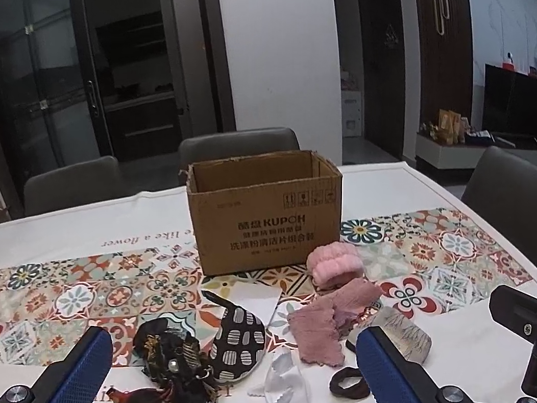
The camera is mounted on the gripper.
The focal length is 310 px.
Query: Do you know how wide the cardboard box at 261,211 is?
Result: 22.6 cm
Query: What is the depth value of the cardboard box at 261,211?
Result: 45.6 cm
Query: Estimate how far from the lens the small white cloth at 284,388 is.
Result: 30.6 cm
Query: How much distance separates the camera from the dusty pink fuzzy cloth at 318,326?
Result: 37.7 cm
